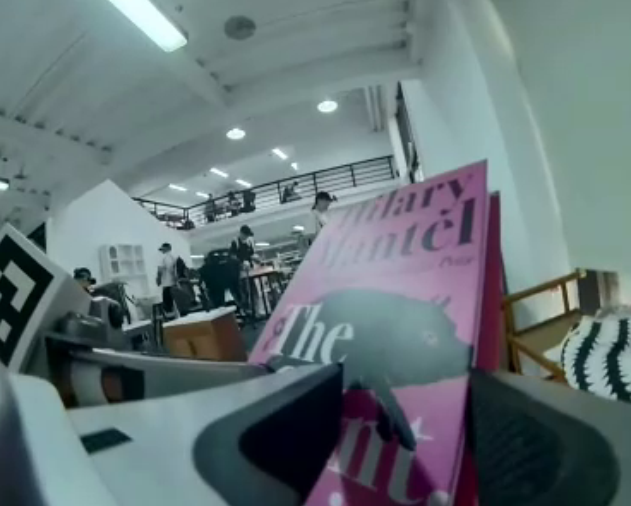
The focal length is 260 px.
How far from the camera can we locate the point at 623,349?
256mm

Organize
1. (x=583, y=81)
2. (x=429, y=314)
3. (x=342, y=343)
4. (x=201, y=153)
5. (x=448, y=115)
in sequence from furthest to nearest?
(x=201, y=153) → (x=448, y=115) → (x=583, y=81) → (x=342, y=343) → (x=429, y=314)

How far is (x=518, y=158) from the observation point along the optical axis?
876mm

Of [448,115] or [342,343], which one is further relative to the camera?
[448,115]

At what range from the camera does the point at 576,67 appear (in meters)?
0.481

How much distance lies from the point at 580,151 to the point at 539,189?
269mm

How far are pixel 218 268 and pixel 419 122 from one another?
3.075 metres

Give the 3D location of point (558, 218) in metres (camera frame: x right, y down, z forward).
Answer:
(1.065, -0.153, 0.817)

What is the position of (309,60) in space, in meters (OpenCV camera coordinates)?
(-0.169, -1.817, 2.212)

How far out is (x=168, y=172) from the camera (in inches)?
179.05

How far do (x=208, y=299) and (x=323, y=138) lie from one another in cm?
321.2

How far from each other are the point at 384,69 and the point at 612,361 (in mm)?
2674

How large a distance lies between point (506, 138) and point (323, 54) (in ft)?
6.586

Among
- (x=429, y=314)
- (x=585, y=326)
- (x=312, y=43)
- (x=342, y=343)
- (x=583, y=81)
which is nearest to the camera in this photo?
(x=429, y=314)

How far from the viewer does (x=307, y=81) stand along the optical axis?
2282 mm

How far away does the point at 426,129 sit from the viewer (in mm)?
2388

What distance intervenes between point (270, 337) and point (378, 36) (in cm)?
270.0

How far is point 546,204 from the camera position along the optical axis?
0.837 metres

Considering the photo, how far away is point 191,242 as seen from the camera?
16.660ft

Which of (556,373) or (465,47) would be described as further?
(465,47)

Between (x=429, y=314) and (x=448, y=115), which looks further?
(x=448, y=115)

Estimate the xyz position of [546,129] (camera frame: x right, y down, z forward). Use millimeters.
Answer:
(985, -572, 775)

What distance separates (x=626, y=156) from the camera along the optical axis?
1.277 feet
